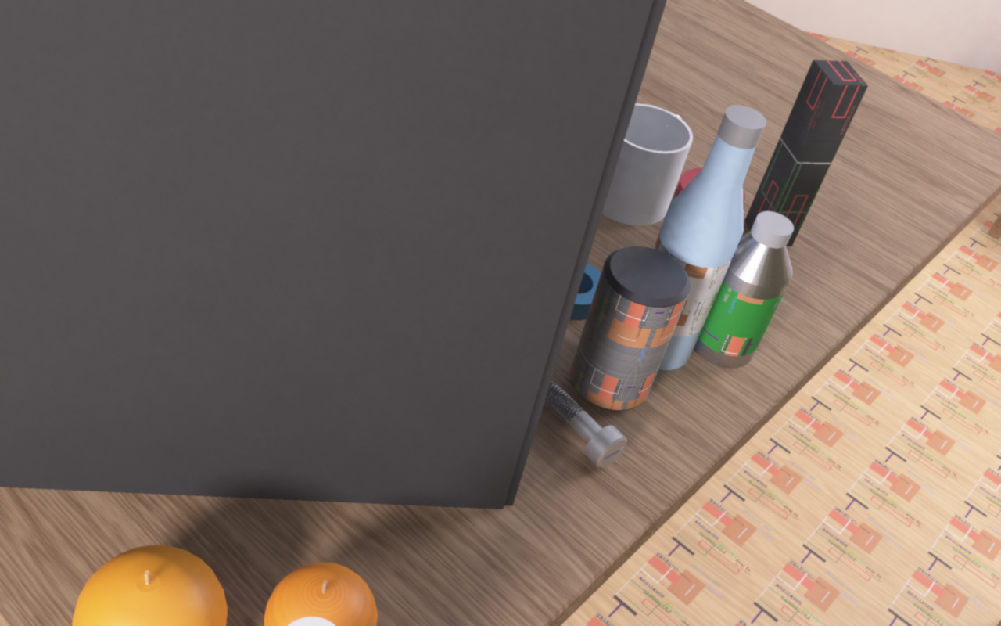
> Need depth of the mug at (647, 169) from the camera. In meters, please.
about 0.966 m
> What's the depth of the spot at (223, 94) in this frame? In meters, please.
about 0.492 m
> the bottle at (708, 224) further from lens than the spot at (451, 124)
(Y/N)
Y
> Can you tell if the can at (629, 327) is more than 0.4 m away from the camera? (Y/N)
Y
